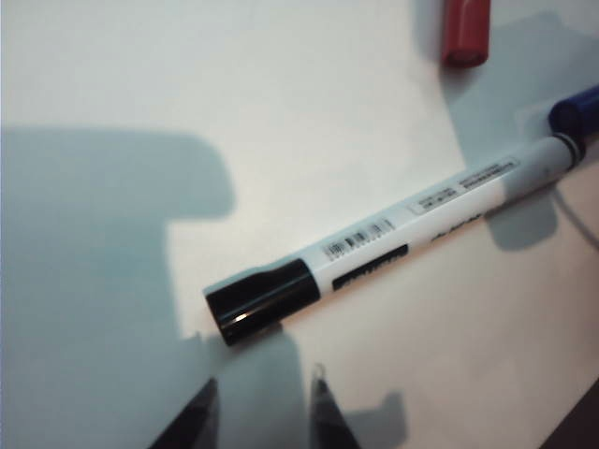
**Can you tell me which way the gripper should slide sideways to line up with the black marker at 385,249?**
Right.

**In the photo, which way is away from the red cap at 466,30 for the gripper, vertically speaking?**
Down.

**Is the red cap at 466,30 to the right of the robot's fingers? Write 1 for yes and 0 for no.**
1

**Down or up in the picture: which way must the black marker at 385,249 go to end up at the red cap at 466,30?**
Up.

